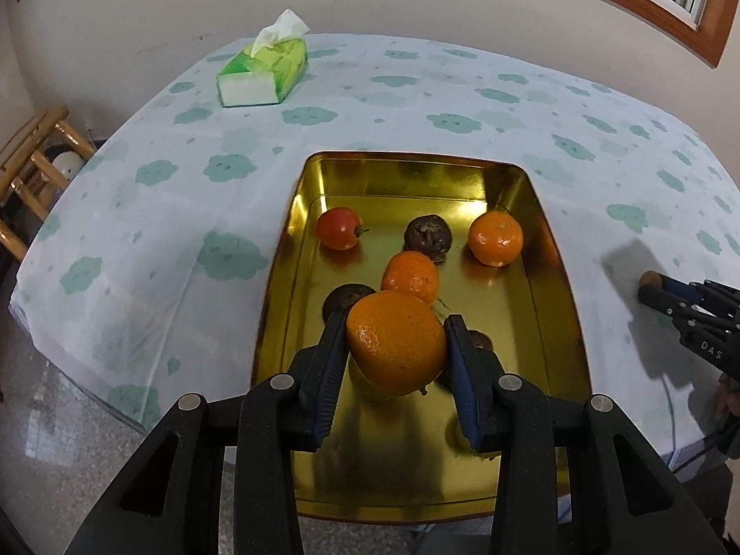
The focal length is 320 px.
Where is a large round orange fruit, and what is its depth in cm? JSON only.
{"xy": [397, 342], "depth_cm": 9.8}
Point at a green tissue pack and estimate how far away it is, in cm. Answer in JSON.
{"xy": [263, 74], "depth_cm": 33.6}
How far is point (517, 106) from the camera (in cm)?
40.8
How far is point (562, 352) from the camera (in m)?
0.168
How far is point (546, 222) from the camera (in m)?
0.202
